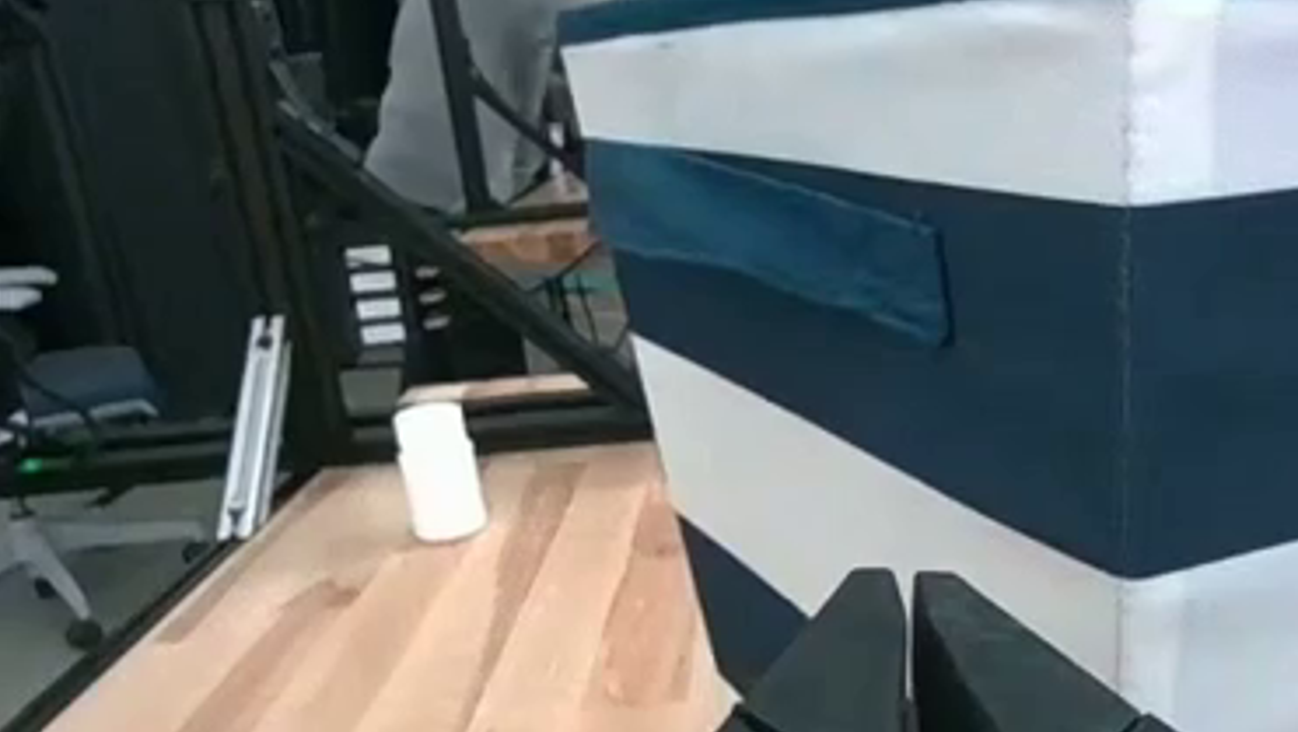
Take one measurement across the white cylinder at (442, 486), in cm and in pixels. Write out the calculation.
Physical size ≈ 7.8 cm
Opposite edges: (426, 400), (453, 538)
Size in the image = √((453 - 426)² + (538 - 400)²) = 141 px
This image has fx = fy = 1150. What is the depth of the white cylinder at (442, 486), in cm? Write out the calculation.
Depth = focal length × physical size / size in the image = 1150 × 7.8 / 141 = 63.6 cm
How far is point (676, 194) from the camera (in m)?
0.246
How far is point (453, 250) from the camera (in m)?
0.763
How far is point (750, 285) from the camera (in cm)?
28.3
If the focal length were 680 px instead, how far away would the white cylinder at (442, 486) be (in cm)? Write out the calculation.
Depth = focal length × physical size / size in the image = 680 × 7.8 / 141 = 37.6 cm
